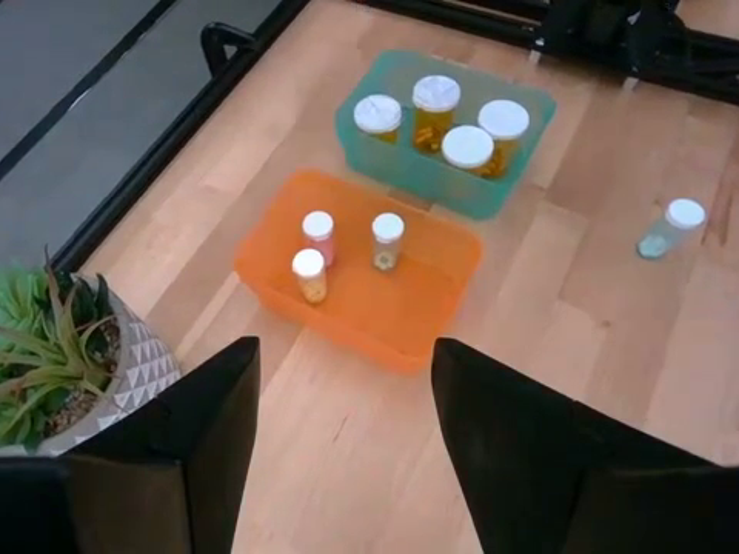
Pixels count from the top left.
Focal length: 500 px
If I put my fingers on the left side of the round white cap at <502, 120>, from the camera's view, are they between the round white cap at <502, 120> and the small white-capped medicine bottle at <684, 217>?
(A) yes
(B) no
B
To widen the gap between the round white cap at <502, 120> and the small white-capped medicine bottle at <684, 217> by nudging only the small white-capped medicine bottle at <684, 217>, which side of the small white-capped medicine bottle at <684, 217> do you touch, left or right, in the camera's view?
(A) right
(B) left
B
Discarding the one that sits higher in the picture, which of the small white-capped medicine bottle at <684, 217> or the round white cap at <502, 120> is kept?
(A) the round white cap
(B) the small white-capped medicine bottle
B
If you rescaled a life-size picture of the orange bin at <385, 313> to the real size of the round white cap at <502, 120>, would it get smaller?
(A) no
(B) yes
B
